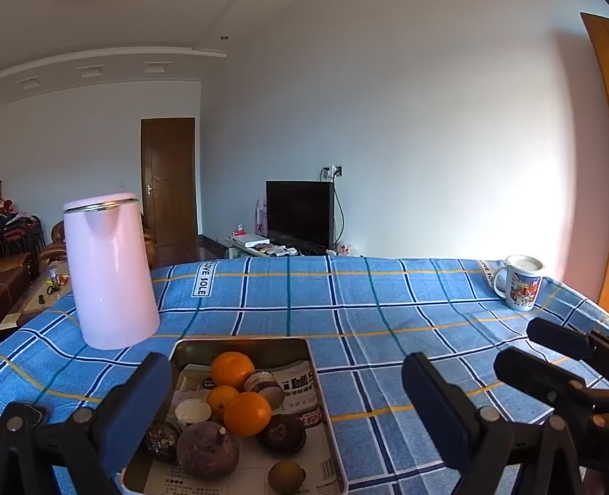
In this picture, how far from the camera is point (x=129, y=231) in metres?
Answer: 0.33 meters
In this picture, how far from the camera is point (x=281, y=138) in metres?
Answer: 2.34 meters
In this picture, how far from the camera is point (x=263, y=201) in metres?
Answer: 2.57 meters
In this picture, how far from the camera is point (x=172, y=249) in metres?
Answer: 3.94 meters
